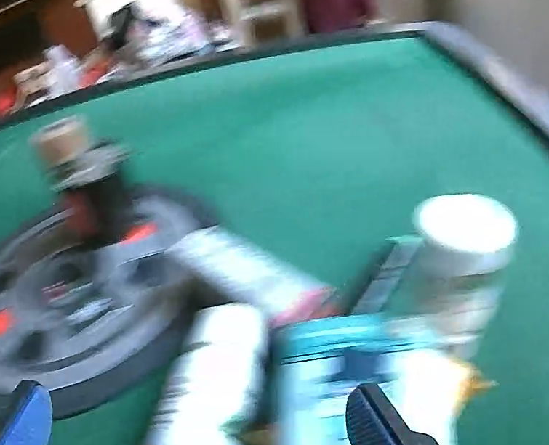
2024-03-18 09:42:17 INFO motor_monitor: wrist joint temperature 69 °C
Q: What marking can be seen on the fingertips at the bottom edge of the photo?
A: Dark ridges or stripes
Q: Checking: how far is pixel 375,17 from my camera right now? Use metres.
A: Close to 1.099 meters.
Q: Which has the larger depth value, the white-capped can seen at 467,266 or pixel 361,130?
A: Pixel 361,130, by depth.
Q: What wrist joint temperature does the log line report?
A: The log line reports a wrist joint temperature of 69 °C.
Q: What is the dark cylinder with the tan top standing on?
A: A round grey and black disc-shaped object
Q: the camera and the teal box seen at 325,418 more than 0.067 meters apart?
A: yes
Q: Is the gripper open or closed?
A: The gripper is open.
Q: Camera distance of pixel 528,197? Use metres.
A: 0.283 meters, roughly.
